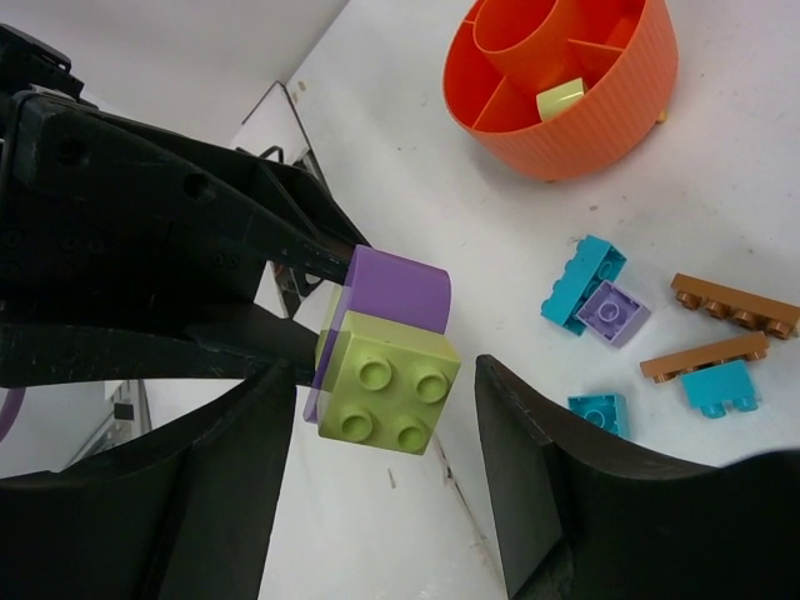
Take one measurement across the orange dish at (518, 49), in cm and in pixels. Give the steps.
Real size ≈ 15.5 cm
Opposite edges: (444, 90), (670, 90)
Size in pixels = 670 − 444 = 226 px
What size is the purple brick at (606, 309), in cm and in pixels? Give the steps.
Real size ≈ 3.6 cm
Opposite edges: (590, 296), (635, 331)
Size in pixels = √((635 − 590)² + (331 − 296)²) = 57 px
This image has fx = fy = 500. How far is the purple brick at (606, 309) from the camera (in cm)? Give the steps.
Distance = focal length × real size ÷ size in pixels = 500 × 3.6 ÷ 57 = 31.6 cm
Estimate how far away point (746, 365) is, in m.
0.280
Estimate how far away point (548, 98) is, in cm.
33.0
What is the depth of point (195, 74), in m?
0.712
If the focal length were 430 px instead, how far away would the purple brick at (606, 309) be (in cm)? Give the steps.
Distance = focal length × real size ÷ size in pixels = 430 × 3.6 ÷ 57 = 27.2 cm
